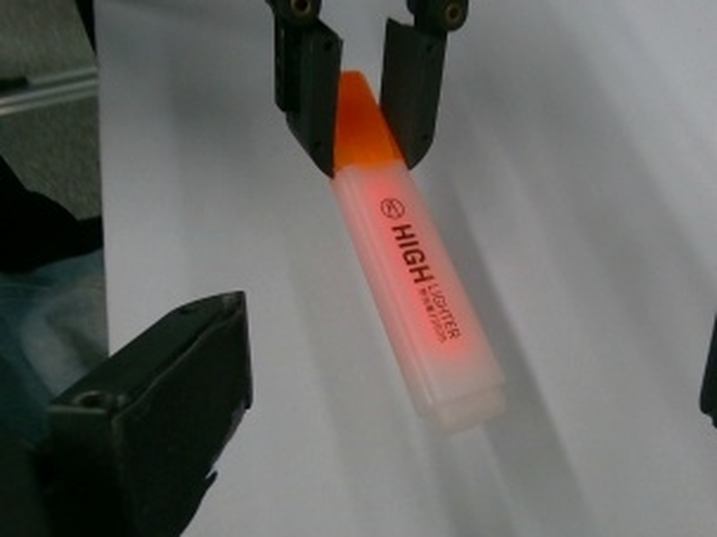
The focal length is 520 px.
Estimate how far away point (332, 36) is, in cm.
13.1
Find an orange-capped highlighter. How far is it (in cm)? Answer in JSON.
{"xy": [453, 374], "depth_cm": 13.3}
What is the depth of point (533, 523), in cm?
18.3
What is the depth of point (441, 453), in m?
0.194
